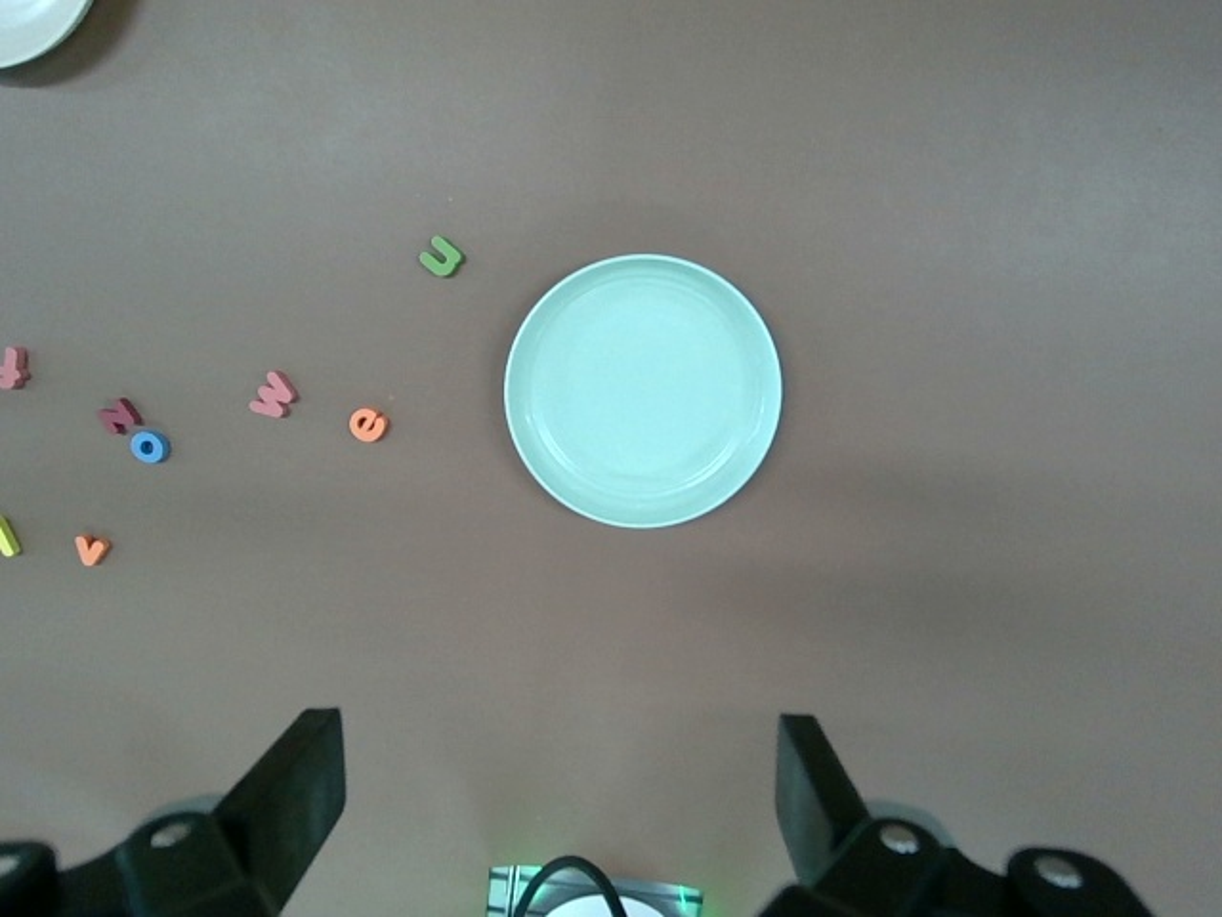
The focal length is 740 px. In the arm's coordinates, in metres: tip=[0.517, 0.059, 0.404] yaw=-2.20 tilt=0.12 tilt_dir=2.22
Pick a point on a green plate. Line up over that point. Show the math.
Green plate: at (644, 390)
Spot straight below the gripper: (614, 416)
Offset right in the image: about 0.022 m
Offset up in the image: about 0.020 m
Image right, in the arm's axes = (cos(yaw), sin(yaw)) = (cos(-2.20), sin(-2.20)) = (-0.589, -0.808)
Image up, in the arm's axes = (-sin(yaw), cos(yaw)) = (0.808, -0.589)
Move = offset right * image right + offset up * image up = 0.022 * (-0.589, -0.808) + 0.020 * (0.808, -0.589) = (0.003, -0.030) m
Target = tip + move = (0.517, 0.059) + (0.003, -0.030) = (0.520, 0.029) m
Distance to move = sqrt(0.003^2 + (-0.030)^2) = 0.030 m
Already lined up (within 0.02 m)? 0.030 >= 0.02, so no
